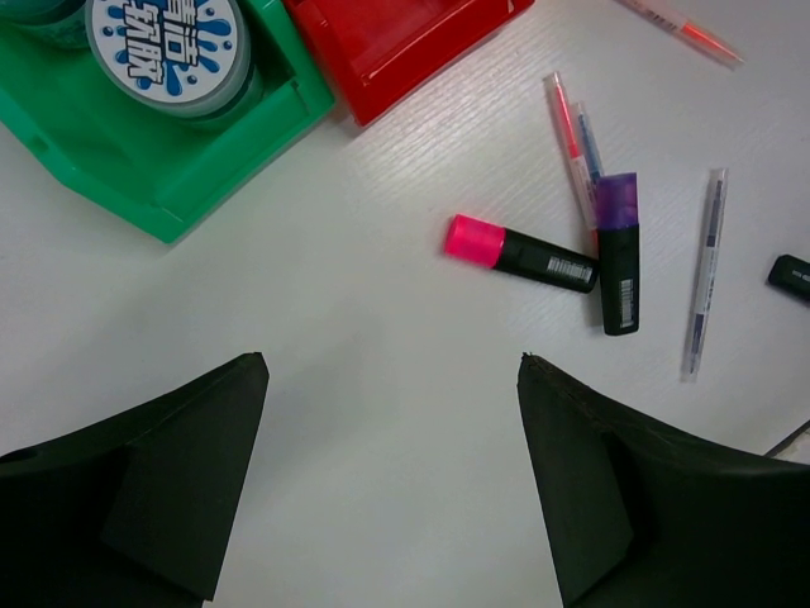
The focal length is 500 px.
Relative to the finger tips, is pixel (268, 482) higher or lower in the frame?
In the frame, pixel (268, 482) appears lower than the finger tips.

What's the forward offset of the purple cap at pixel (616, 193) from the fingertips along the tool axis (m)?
Approximately 0.167m.

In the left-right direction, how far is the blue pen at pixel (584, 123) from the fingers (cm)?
Maybe 12.0cm to the right.

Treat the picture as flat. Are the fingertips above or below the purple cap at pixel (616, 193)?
The fingertips appear below the purple cap at pixel (616, 193) in the picture.

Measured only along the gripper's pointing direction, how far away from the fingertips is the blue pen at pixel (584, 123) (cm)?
21.0cm ahead.

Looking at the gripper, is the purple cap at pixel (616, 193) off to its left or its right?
Confirmed: right.

